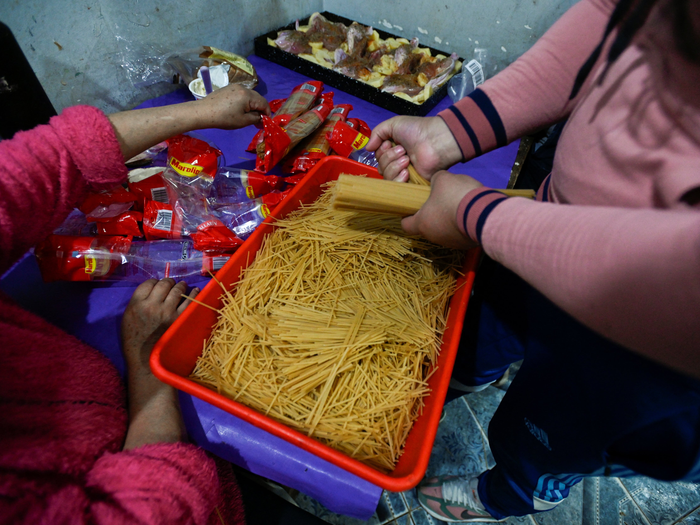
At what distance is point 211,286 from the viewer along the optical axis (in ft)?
2.40

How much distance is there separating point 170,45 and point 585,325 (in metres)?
1.89

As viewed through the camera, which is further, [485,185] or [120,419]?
[485,185]

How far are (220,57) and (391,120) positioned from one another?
1039 millimetres

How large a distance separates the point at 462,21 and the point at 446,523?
2327 mm

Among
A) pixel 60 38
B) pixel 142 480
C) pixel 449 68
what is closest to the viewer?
pixel 142 480

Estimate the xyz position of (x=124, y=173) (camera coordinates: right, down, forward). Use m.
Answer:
(-0.52, -0.21, 0.82)

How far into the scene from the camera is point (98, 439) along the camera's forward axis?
606 mm

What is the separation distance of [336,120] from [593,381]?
3.72ft

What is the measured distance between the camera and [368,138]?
1.31 metres

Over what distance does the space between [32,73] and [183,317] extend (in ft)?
3.08

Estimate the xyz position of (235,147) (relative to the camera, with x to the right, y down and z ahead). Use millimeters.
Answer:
(-441, -449, 1357)

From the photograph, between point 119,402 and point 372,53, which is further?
point 372,53

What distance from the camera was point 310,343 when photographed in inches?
28.2

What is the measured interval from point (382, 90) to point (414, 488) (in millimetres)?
1685

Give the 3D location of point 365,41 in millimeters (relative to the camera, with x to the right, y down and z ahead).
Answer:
(89, -1220, 1884)

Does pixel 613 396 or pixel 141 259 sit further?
pixel 141 259

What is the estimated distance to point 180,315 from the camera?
0.66 metres

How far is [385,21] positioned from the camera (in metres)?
2.05

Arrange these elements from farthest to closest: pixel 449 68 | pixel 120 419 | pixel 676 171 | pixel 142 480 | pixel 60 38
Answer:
1. pixel 449 68
2. pixel 60 38
3. pixel 120 419
4. pixel 142 480
5. pixel 676 171

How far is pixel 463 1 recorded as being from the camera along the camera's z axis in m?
1.80

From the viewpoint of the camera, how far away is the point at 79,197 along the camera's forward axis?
79 centimetres

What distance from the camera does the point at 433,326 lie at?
754 mm
